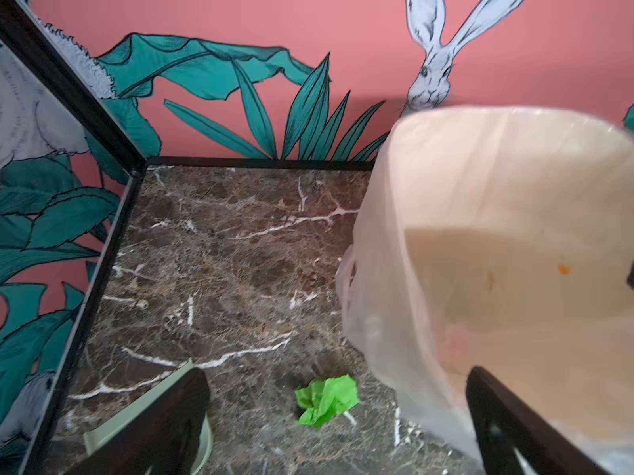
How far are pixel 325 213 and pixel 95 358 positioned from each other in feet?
1.245

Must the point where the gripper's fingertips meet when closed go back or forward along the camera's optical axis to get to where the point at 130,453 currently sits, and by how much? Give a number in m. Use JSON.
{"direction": "back", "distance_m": 0.028}

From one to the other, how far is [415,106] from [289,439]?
1.623ft

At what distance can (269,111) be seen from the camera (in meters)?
0.451

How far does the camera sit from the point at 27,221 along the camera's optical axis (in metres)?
0.376

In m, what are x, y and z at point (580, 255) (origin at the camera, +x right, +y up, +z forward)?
(0.250, -0.016, 0.237)

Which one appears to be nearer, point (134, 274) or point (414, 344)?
point (414, 344)

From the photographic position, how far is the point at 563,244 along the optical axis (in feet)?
0.823

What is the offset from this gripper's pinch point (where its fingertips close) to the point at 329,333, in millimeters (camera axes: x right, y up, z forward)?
(13, -82, 297)

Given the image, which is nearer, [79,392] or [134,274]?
[79,392]

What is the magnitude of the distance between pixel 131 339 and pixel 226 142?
0.336 m

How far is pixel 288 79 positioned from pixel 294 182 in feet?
0.525

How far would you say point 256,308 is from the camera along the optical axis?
0.409 meters

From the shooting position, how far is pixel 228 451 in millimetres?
341

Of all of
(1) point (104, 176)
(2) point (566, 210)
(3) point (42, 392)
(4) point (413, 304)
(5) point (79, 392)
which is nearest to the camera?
(4) point (413, 304)

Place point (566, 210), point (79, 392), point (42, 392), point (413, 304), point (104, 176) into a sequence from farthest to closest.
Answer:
point (104, 176)
point (42, 392)
point (79, 392)
point (566, 210)
point (413, 304)

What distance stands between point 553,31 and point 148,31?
0.537 metres

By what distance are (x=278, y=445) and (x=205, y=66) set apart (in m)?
0.488

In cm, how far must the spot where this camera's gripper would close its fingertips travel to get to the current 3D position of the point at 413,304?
6.9

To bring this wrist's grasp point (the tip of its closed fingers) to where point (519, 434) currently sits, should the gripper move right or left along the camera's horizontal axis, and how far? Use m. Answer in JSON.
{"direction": "right", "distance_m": 0.047}

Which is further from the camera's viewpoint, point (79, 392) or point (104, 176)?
point (104, 176)

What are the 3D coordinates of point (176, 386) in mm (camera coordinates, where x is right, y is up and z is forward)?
(-43, -43, 87)

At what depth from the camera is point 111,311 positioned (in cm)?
41.1

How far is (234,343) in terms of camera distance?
1.281ft

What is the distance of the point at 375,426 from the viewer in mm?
346

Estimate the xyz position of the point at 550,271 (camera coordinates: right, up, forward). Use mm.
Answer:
(248, -34, 268)

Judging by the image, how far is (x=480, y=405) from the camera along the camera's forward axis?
8.6cm
